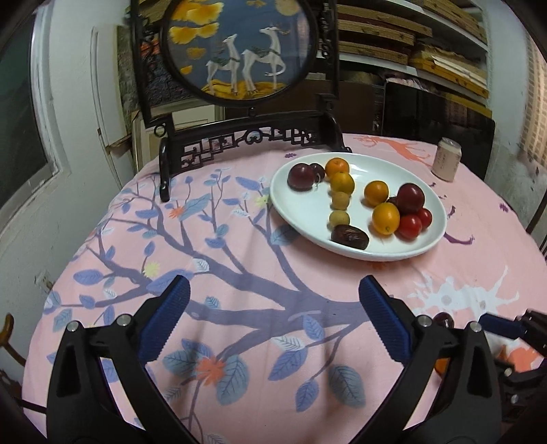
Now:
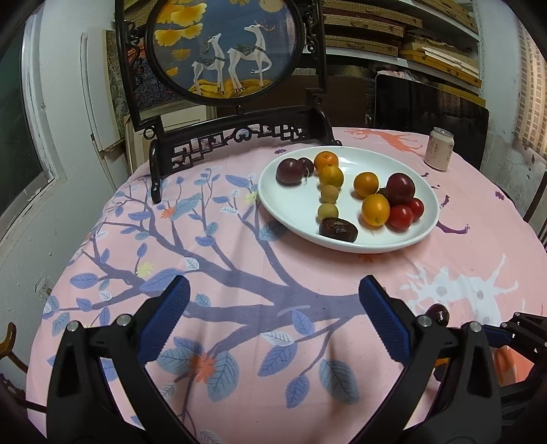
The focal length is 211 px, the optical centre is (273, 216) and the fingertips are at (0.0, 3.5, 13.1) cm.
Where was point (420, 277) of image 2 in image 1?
[427, 286]
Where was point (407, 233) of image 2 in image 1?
[415, 242]
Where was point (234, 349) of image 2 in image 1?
[245, 353]
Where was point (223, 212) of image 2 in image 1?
[233, 215]
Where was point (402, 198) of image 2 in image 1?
[412, 208]
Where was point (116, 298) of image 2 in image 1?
[121, 297]
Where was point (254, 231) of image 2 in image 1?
[266, 234]
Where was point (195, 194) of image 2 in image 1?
[205, 195]
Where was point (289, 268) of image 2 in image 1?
[300, 273]
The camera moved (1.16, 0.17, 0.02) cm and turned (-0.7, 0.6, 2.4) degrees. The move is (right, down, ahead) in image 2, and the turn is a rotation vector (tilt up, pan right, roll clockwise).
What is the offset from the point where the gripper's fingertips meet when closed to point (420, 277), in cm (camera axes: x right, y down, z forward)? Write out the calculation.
In image 1: (427, 286)
Lens distortion: too large to triangulate
Depth ≈ 17.9 cm
Right of the camera ≈ 15.8 cm
Down from the camera ≈ 6.6 cm
From the fingertips = (right, down, depth) - fingertips = (15.8, 6.6, 17.9) - (0.0, 3.5, 13.1) = (15.8, 3.1, 4.8) cm
Would closing now pinch that exact spot? no
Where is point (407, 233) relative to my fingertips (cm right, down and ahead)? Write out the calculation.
In image 1: (415, 242)
Lens distortion: too large to triangulate
Depth ≈ 21.6 cm
Right of the camera ≈ 16.0 cm
Down from the camera ≈ 2.0 cm
From the fingertips = (right, down, depth) - fingertips = (16.0, 2.0, 21.6) - (0.0, 3.5, 13.1) = (16.0, -1.5, 8.5) cm
Would closing now pinch that exact spot? no
